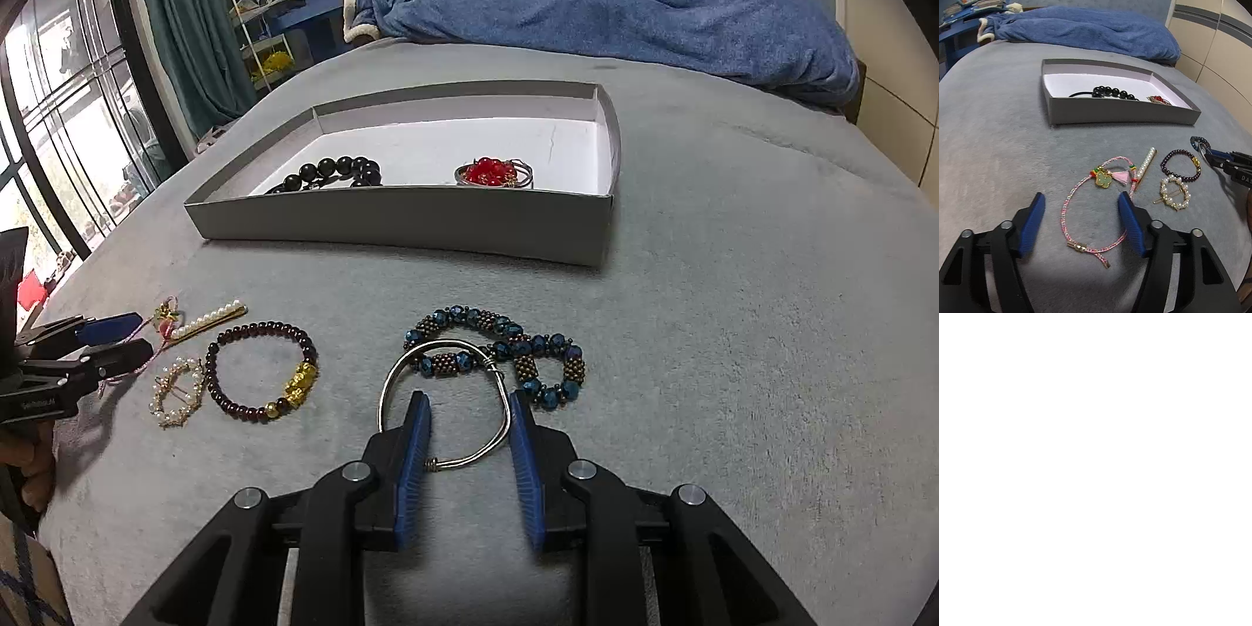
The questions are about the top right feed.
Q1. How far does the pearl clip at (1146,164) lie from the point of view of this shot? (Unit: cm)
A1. 15.1 centimeters from the camera.

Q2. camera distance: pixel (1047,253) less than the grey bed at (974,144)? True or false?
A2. True.

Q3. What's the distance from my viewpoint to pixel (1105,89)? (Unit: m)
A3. About 0.231 meters from the camera.

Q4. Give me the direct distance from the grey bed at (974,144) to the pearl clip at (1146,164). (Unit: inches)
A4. roughly 7.5 inches

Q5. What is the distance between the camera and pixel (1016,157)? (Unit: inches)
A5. The camera is 5.0 inches from pixel (1016,157).

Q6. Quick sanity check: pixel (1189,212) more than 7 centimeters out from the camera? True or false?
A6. True.

